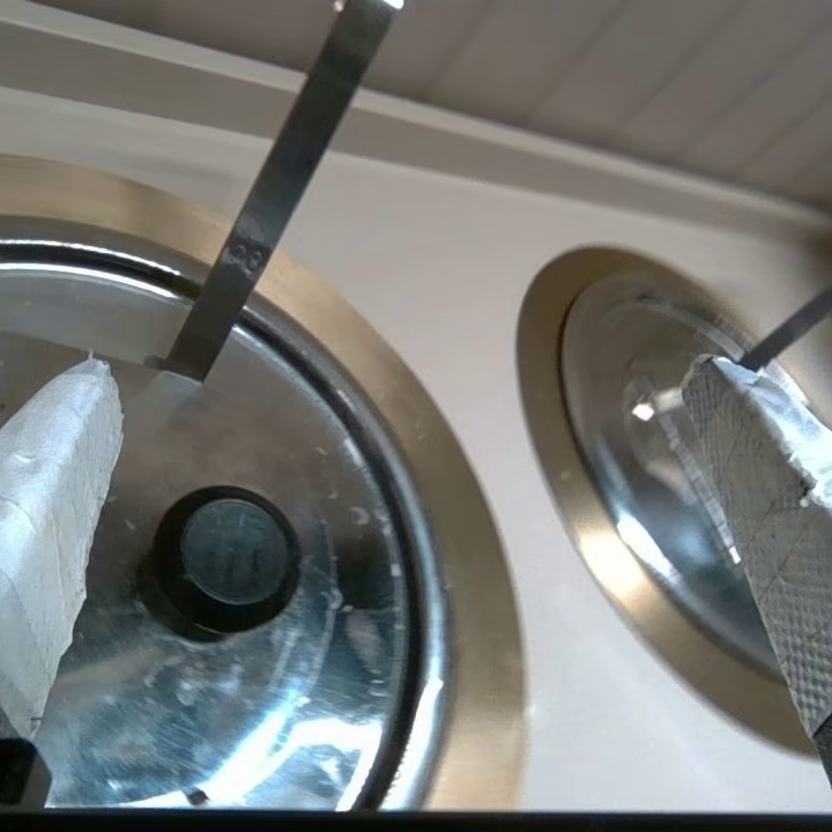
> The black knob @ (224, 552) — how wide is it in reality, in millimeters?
I'd put it at 44 millimeters.
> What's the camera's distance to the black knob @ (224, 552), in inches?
Estimated at 8.8 inches.
